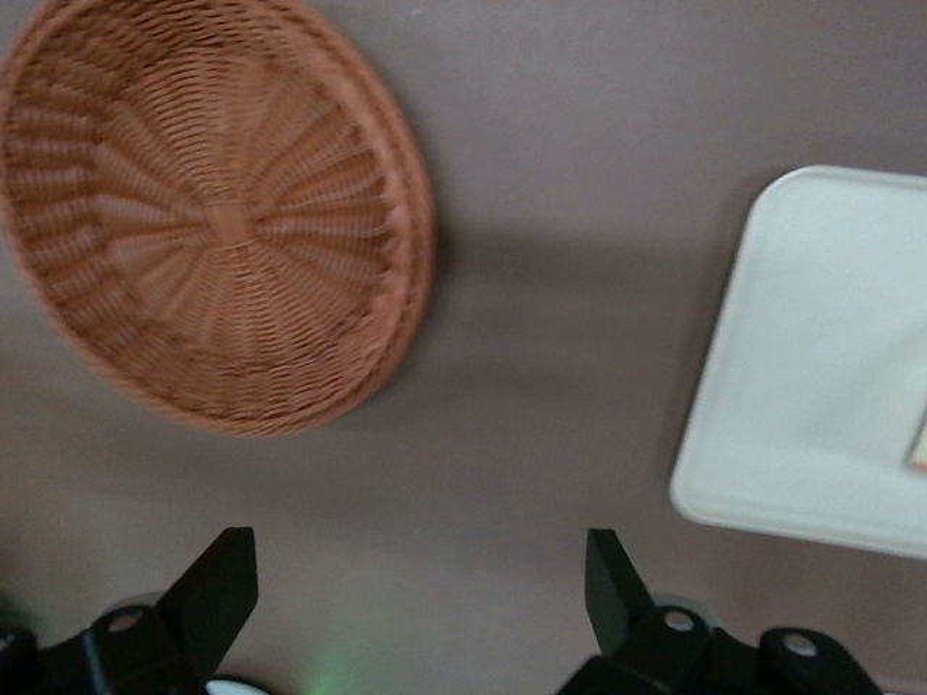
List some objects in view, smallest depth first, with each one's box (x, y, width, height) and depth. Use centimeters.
small beige object: [0, 0, 435, 434]; 38.8 cm
white plastic tray: [671, 167, 256, 390]; 40.3 cm

